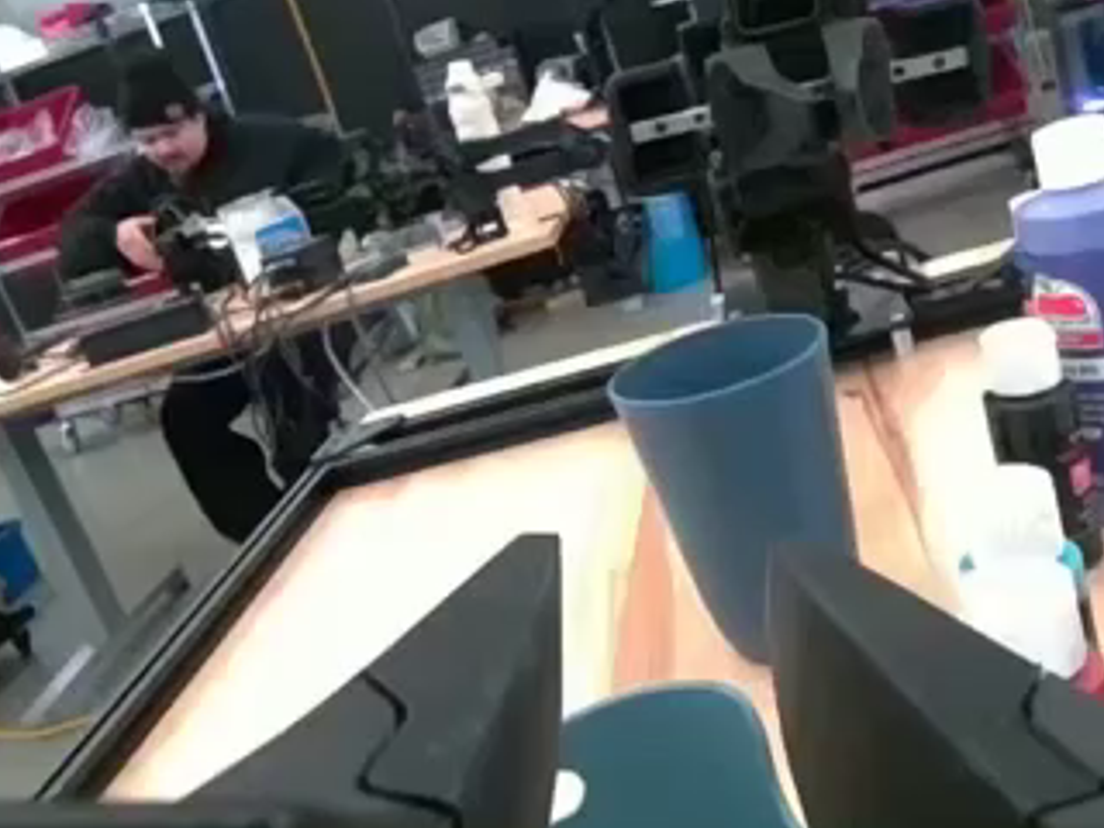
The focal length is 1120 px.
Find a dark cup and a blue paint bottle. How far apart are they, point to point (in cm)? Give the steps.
Dark cup: at (722, 401), depth ≈ 40.0 cm
Blue paint bottle: at (1091, 263), depth ≈ 42.2 cm
Offset in the image plane ≈ 15.3 cm
Depth offset = 42.2 - 40.0 = 2.2 cm
Total distance = √(offset in the image plane² + depth offset²) = √(15.3² + 2.2²) = 15.5 cm
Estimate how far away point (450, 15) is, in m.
5.042
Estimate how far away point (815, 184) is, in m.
0.700
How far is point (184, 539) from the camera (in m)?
3.625
